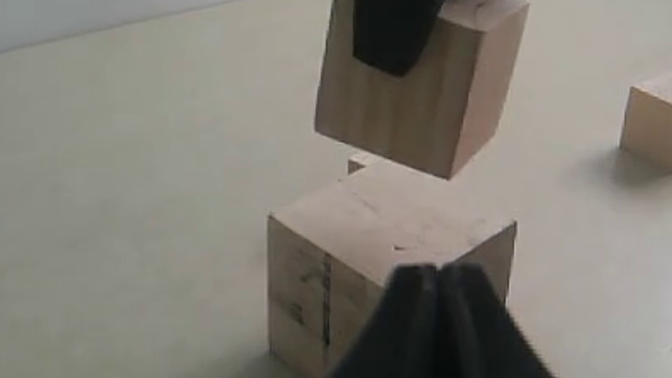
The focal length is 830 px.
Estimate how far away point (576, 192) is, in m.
0.550
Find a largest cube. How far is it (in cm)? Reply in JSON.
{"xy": [380, 241], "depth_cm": 35.6}
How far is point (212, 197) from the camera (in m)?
0.517
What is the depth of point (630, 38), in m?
0.805
